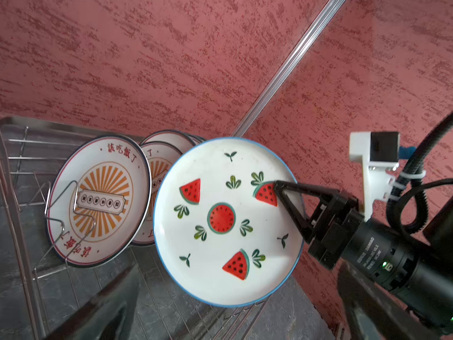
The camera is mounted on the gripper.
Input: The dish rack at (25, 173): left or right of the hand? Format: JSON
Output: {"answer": "left"}
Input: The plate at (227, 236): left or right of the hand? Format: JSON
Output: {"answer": "left"}
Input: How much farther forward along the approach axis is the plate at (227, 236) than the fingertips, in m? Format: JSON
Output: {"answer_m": 0.142}
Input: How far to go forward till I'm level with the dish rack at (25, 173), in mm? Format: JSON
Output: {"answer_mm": 245}
